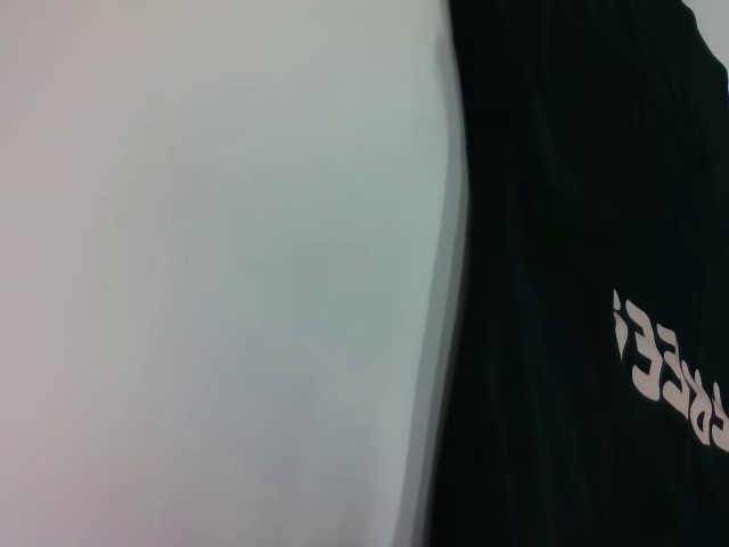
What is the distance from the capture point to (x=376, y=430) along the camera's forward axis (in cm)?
20.8

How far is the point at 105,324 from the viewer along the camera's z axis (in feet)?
0.497

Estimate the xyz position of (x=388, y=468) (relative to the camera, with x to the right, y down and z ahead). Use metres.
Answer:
(0.010, 0.057, 0.207)

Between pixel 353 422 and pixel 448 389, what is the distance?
0.052m

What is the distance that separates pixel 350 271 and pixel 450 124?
0.355ft

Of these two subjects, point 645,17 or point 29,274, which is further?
point 645,17

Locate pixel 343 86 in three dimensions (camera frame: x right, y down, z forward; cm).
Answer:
(-0.5, -6.8, 24.5)

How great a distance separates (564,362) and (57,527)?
0.225 m

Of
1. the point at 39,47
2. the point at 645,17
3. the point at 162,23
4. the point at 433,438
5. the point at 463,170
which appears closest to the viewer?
the point at 39,47

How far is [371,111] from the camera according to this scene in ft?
0.832

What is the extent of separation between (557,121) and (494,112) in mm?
88

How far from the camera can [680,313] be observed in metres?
0.451

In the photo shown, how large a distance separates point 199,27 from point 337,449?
4.93 inches

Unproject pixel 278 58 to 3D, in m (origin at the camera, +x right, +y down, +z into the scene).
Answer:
(-0.025, -0.070, 0.221)

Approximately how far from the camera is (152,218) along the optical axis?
0.168 m

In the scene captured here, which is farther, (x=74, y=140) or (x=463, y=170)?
(x=463, y=170)

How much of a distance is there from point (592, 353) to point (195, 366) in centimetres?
22.2

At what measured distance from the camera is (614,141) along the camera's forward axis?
443mm

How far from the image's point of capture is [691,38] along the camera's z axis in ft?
2.244

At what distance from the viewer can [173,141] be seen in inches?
7.08

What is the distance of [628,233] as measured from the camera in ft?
1.375

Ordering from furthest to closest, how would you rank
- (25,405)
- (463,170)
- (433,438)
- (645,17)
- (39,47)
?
1. (645,17)
2. (463,170)
3. (433,438)
4. (39,47)
5. (25,405)

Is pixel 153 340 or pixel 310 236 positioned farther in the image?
pixel 310 236
